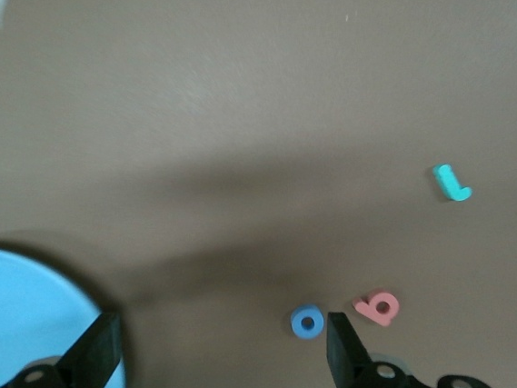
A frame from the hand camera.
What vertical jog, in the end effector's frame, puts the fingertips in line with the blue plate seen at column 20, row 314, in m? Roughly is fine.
It's 0.04 meters down in the gripper's frame.
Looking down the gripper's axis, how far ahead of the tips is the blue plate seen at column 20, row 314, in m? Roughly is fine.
0.08 meters more.
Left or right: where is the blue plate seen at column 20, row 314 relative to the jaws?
For the blue plate seen at column 20, row 314, it's left.
